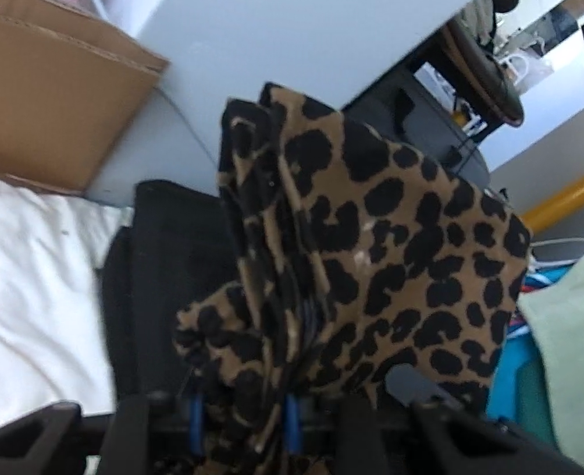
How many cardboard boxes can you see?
I can see one cardboard box.
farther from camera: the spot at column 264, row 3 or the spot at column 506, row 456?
the spot at column 264, row 3
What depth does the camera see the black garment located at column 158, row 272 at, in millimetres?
410mm
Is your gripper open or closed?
It looks closed on some fabric.
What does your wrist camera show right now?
A brown cloth with black leopard spots hangs bunched up at my gripper, with dark and white fabric, a cardboard box and assorted clutter behind it.
